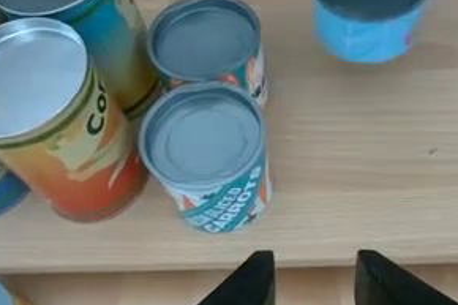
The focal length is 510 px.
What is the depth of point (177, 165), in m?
0.257
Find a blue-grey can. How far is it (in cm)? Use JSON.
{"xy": [371, 3], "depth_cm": 27.2}
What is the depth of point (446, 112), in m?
0.318
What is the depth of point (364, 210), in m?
0.293
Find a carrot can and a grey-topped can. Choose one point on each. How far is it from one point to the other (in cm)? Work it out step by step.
Carrot can: pixel (30, 103), depth ≈ 22.7 cm
Grey-topped can: pixel (206, 49), depth ≈ 29.0 cm
Difference in the image plane ≈ 8.2 cm
Depth difference = 29.0 − 22.7 = 6.3 cm
Total distance = √(difference in the image plane² + depth difference²) = √(8.2² + 6.3²) = 10.3 cm
